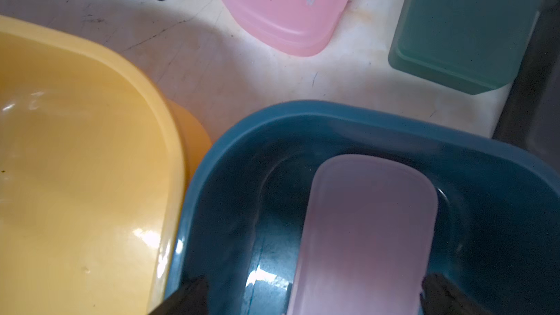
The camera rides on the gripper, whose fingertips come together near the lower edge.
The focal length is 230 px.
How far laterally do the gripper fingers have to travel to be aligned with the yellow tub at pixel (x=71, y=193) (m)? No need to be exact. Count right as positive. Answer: -0.17
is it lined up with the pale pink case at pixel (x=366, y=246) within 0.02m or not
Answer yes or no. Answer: No
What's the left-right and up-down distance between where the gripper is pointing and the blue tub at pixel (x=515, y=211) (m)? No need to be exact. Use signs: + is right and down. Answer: [0.10, -0.02]
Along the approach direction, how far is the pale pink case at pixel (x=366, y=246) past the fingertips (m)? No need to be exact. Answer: 0.04
